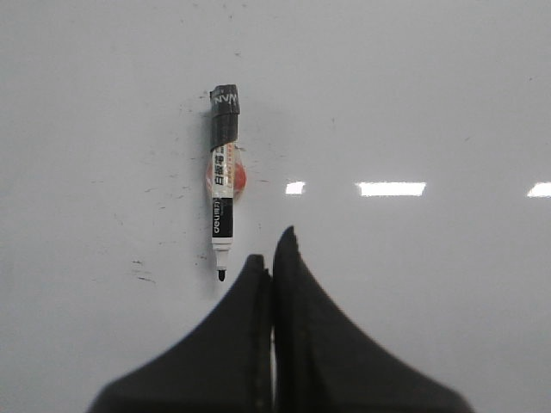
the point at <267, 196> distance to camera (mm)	325
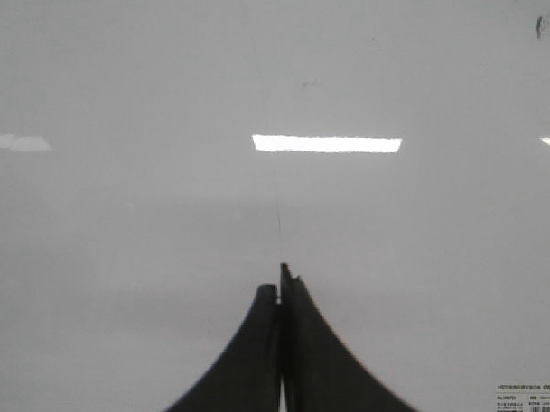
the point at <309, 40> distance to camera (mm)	305
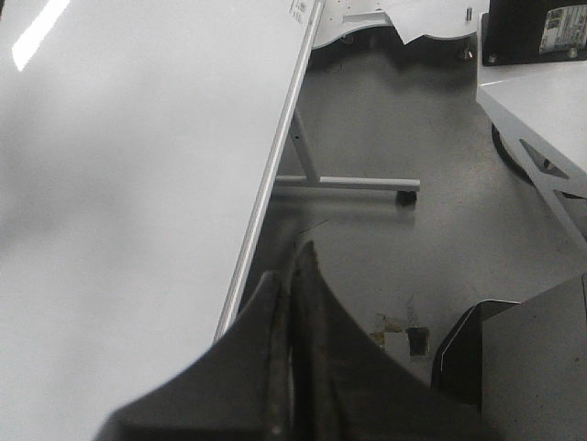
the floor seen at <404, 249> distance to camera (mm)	1240
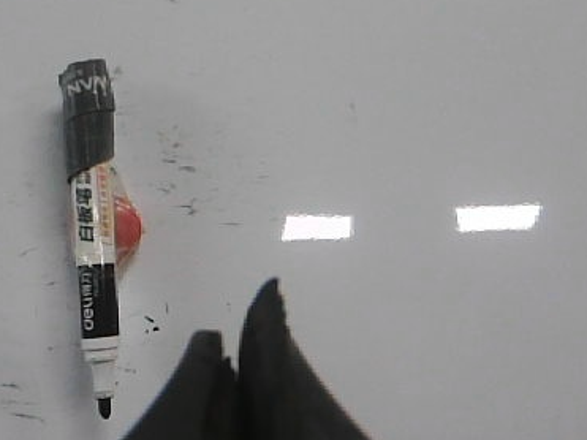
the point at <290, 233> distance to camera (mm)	328
